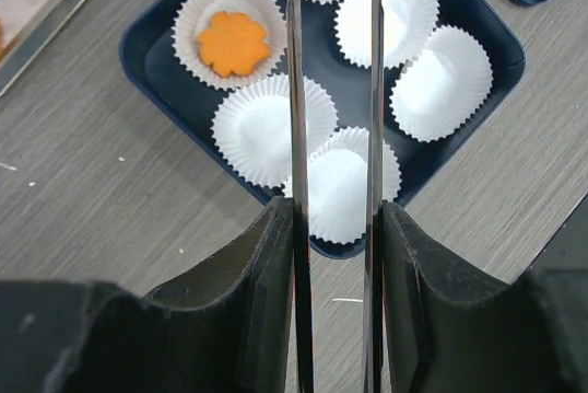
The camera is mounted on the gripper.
1. Can I get the width of the orange flower cookie at (232, 47), in inches? Return JSON.
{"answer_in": 1.5}
2. If you stretched a string from the tray at (152, 67) straight to the orange flower cookie at (232, 47), how long would it be, in inches? Return JSON.
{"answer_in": 2.1}
3. How far off is the tray at (152, 67) from whoever took this picture, in inches? Return JSON.
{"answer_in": 10.9}
